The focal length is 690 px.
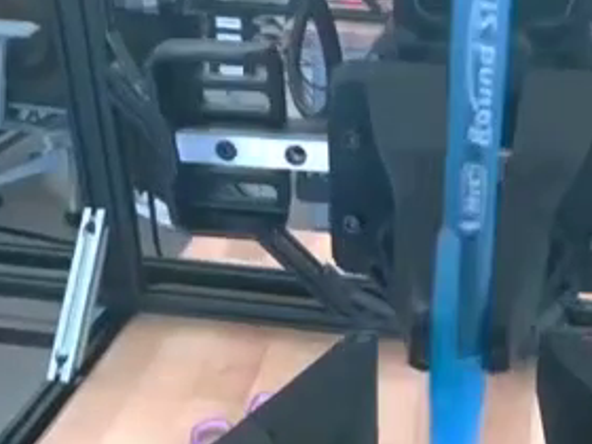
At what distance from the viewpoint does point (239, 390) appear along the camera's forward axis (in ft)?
1.872

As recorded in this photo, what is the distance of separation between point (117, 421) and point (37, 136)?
267.7 cm

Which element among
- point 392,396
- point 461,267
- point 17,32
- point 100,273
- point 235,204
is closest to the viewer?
point 461,267

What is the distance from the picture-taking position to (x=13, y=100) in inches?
99.15

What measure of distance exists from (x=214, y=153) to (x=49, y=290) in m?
0.523

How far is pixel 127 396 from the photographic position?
22.41 inches

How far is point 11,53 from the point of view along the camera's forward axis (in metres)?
2.439

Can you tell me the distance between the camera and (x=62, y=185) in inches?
113.71

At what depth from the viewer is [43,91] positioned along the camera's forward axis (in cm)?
248.8

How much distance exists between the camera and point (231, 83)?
20.6 cm

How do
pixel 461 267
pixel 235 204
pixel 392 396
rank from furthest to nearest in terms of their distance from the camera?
1. pixel 392 396
2. pixel 235 204
3. pixel 461 267

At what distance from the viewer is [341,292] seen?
63.5 cm

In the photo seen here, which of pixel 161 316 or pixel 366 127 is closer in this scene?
pixel 366 127

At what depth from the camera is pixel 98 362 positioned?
610 mm

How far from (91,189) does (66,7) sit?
155 mm

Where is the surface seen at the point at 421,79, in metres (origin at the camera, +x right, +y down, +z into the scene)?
(0.032, -0.035, 0.169)

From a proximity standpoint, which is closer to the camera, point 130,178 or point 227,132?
point 227,132

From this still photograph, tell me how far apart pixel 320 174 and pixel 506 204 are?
0.309 feet

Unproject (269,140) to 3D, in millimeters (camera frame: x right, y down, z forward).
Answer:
(-7, -24, 205)

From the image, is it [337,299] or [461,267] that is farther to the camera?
[337,299]

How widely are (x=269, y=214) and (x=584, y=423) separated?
0.143 meters

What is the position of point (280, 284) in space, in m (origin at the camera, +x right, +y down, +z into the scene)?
(-0.013, 0.063, 0.683)
